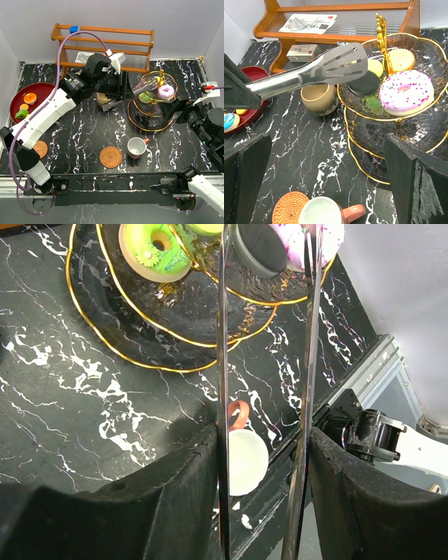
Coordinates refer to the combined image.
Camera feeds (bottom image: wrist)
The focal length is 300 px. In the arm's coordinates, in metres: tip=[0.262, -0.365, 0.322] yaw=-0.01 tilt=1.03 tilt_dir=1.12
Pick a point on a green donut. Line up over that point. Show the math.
Green donut: at (153, 248)
Where the gripper would land: (133, 410)
Error right in the image: about -0.014 m (measured parallel to the ground, though from here the point appears right of the landing spot)
Error up in the image: about 0.151 m
Image right, in the arm's axes = (cos(yaw), sin(yaw)) = (cos(-0.01), sin(-0.01)) = (1.000, -0.010)
Image up, in the arm's axes = (-sin(yaw), cos(yaw)) = (0.010, 1.000)
Move = error right * image right + error up * image up = -0.014 * (1.000, -0.010) + 0.151 * (0.010, 1.000) = (-0.012, 0.151) m
Goal = tip + move = (0.262, -0.365) + (-0.012, 0.151) = (0.250, -0.214) m
Distance to move = sqrt((-0.012)^2 + 0.151^2) = 0.151 m
Lined up before the move (within 0.02 m)? 0.151 >= 0.02, so no
